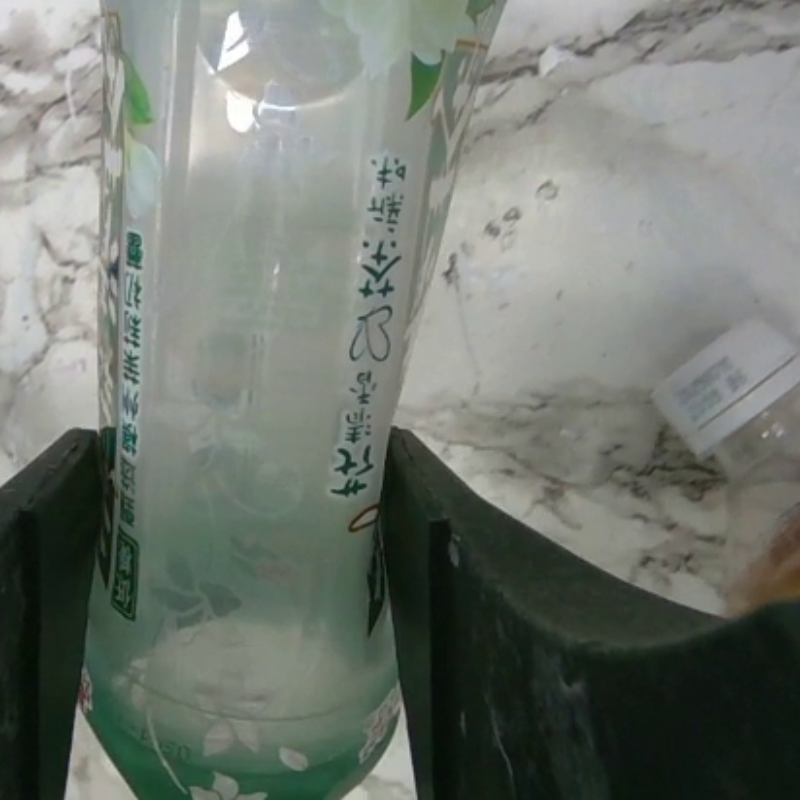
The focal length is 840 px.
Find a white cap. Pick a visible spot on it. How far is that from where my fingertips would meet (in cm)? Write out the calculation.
Where the fingertips would meet: at (239, 443), depth ~ 14.9 cm
White cap: at (748, 367), depth ~ 17.5 cm
Ahead = object depth - fingertip depth = 17.5 - 14.9 = 2.6 cm
Right of the fingertips ~ 10.5 cm
Down from the fingertips ~ -1.2 cm
Straight-line distance = sqrt(ahead**2 + right**2 + down**2) = sqrt(2.6**2 + 10.5**2 + (-1.2)**2) = 10.9 cm
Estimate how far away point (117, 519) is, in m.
0.13
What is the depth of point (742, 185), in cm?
21.4
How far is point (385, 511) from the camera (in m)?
0.13
